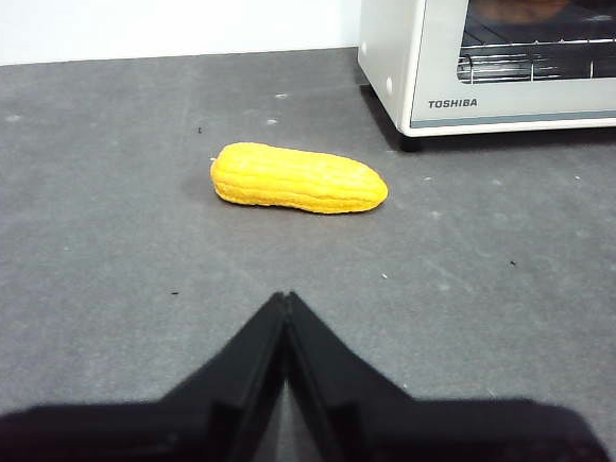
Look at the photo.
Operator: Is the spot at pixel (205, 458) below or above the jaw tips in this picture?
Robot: below
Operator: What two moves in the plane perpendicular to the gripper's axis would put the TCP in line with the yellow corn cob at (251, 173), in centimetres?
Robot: 2.5 cm left; 2.7 cm down
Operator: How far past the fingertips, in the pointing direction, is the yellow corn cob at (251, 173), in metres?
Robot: 0.237 m
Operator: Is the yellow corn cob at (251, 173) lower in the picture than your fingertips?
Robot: no
